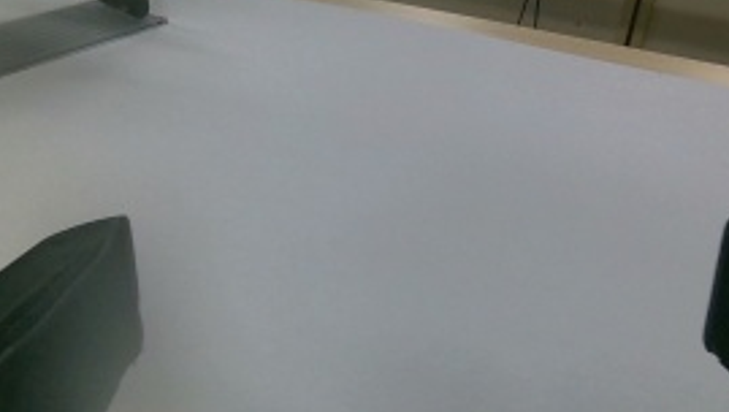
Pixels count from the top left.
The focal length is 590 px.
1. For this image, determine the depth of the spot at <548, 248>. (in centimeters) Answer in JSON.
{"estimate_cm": 23.9}
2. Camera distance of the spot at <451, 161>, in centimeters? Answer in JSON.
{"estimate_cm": 29.5}
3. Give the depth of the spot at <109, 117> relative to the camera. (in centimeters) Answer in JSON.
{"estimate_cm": 33.0}
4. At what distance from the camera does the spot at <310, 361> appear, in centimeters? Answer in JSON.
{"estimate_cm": 19.2}
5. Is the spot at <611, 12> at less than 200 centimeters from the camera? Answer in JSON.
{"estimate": true}
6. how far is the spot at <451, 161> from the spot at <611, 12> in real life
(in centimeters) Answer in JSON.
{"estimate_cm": 133.7}
